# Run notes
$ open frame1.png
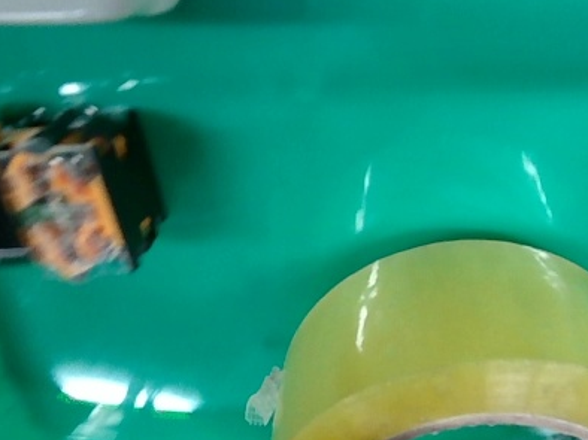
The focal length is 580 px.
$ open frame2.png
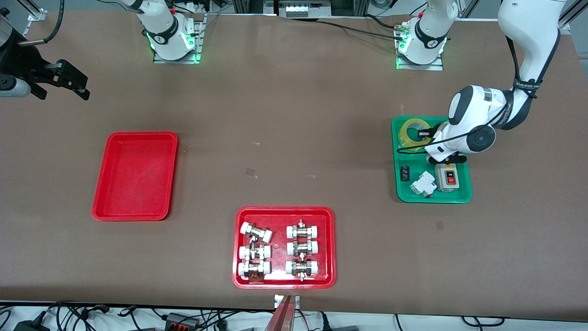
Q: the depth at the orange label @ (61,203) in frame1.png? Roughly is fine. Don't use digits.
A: thirteen centimetres
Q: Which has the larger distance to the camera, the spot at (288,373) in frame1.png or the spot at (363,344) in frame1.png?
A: the spot at (288,373) in frame1.png
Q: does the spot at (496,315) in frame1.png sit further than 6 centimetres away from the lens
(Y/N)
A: Y
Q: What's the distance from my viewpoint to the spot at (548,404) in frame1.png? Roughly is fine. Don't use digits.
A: ten centimetres
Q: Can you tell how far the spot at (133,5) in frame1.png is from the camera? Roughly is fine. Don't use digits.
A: ten centimetres
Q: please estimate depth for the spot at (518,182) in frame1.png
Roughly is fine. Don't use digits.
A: fifteen centimetres
